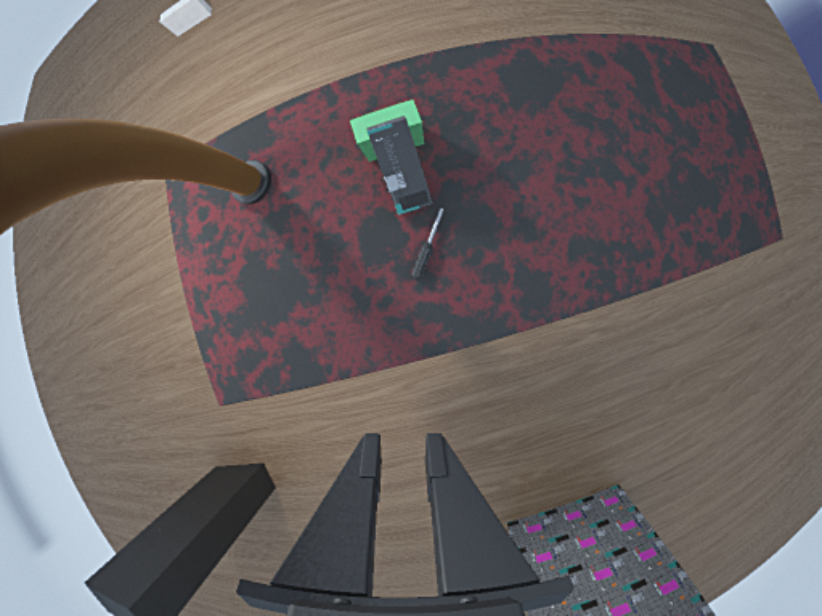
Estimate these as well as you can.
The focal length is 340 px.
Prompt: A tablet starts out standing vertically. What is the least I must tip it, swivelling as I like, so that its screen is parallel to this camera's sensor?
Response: 83°

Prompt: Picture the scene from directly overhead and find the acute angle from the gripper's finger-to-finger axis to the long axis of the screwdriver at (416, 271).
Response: 69°

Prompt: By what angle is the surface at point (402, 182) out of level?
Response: 42°

